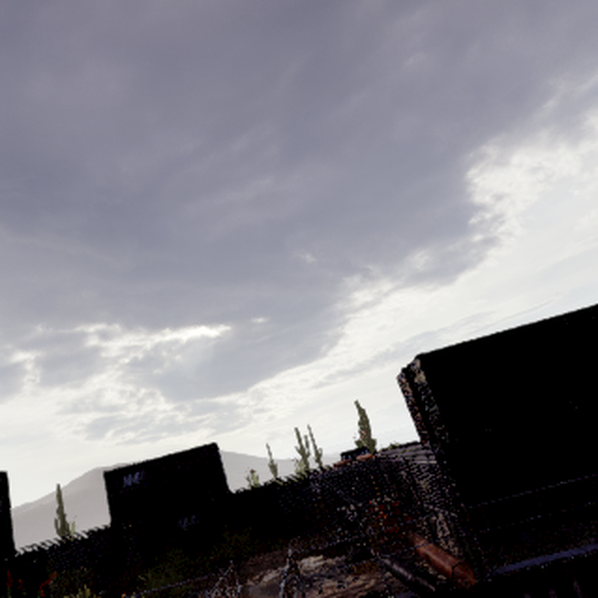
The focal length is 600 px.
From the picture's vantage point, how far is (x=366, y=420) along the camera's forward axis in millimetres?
85870

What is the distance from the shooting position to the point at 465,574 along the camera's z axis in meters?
15.1

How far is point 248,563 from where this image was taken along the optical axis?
27825 millimetres

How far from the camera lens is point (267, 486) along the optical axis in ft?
107

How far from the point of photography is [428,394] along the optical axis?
21690 mm

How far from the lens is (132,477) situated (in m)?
32.3

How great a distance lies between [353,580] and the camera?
58.1 feet

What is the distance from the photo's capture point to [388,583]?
1507 cm

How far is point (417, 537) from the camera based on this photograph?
19.4 m
